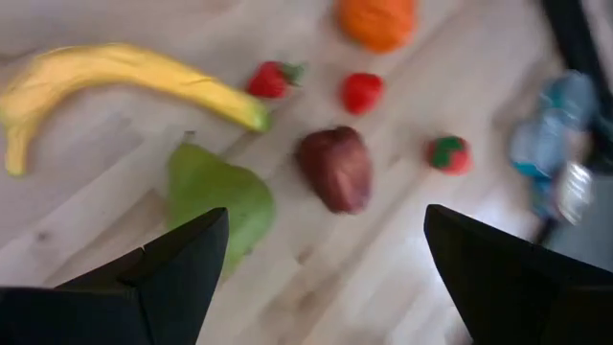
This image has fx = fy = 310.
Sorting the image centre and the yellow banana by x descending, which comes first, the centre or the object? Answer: the centre
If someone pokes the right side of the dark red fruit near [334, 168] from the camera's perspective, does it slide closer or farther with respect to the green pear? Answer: closer
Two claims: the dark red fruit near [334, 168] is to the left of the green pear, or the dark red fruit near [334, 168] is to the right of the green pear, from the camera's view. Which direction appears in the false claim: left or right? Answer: left
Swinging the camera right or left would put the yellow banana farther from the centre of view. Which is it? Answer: right
